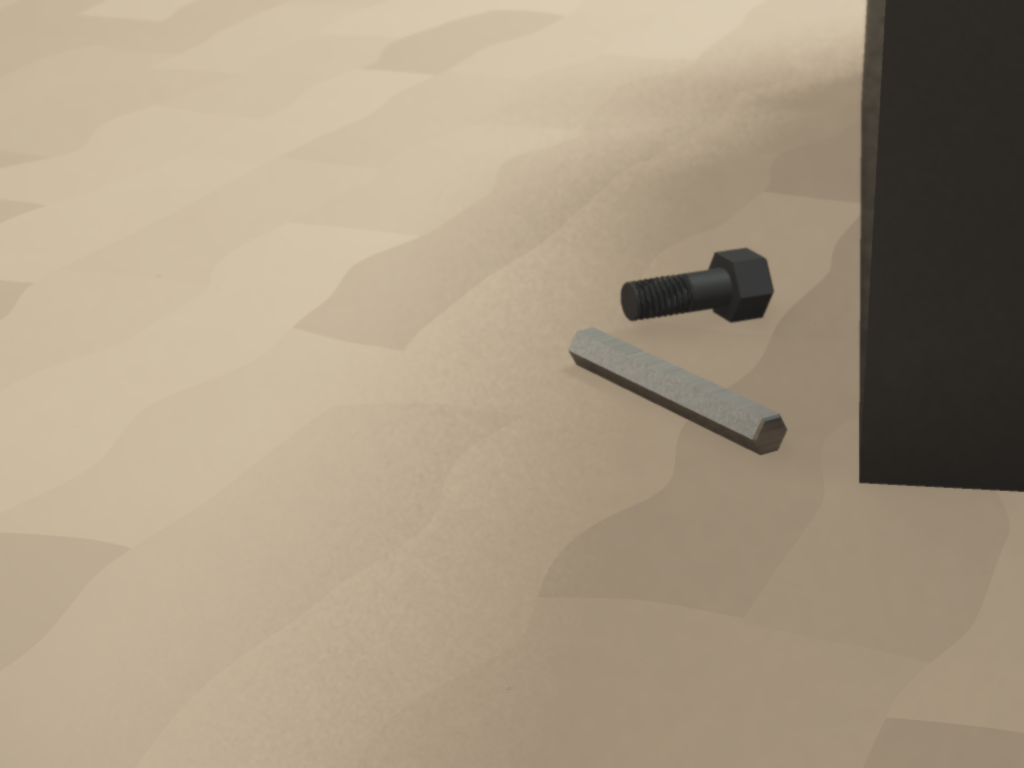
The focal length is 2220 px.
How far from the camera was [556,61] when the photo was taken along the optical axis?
65.1 centimetres

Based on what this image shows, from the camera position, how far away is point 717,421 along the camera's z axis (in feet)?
1.237

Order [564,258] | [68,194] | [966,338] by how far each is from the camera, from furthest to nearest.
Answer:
[68,194]
[564,258]
[966,338]

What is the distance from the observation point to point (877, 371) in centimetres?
35.3

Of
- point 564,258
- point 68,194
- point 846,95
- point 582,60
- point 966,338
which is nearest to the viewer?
point 966,338

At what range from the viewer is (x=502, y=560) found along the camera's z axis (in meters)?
0.334

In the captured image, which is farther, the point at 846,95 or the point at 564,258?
the point at 846,95

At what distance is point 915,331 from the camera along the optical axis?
0.350 meters

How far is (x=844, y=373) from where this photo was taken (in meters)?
0.408

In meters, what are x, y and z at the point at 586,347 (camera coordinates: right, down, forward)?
(0.014, -0.007, 0.407)

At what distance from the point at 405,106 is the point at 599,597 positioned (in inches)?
11.84

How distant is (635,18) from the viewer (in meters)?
0.709

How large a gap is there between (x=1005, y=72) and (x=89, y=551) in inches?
6.15

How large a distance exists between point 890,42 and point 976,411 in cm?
6.1

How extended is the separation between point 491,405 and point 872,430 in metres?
0.072

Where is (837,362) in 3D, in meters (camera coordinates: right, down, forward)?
(0.061, -0.004, 0.414)

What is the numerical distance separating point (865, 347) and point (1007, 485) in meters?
0.032

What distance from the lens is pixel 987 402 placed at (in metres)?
0.352

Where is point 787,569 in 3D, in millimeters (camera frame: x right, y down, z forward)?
(41, 28, 331)

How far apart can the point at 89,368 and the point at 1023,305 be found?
17.2cm

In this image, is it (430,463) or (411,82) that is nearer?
(430,463)

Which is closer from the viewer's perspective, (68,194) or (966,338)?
(966,338)

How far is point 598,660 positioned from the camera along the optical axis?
305 mm
